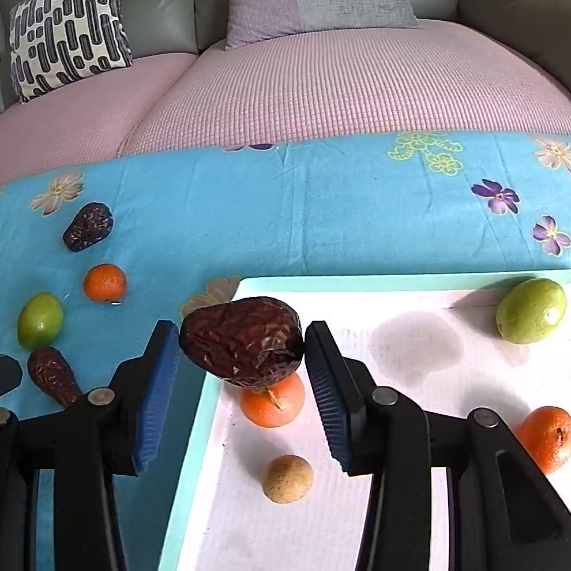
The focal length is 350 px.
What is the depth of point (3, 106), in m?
1.057
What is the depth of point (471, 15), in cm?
57.5
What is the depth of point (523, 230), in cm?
22.0
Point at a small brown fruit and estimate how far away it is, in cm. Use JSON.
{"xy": [286, 479], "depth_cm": 14.0}
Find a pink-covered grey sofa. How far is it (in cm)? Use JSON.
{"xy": [355, 85], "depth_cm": 42.4}
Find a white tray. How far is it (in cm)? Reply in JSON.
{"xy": [194, 447], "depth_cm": 15.9}
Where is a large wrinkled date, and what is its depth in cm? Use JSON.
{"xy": [243, 352], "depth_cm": 11.5}
